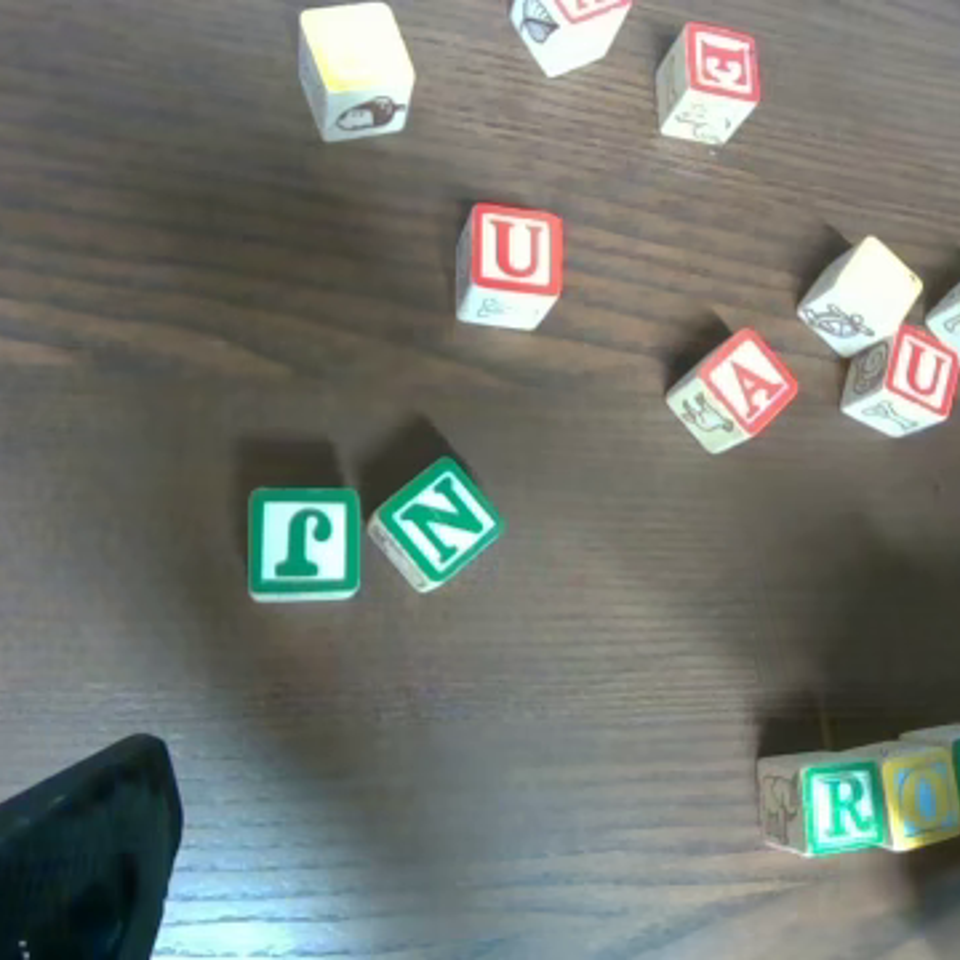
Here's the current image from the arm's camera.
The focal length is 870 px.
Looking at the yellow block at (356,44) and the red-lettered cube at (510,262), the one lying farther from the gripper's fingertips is the yellow block.
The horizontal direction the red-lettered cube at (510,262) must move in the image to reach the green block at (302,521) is left.
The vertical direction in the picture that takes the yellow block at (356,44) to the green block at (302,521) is down.
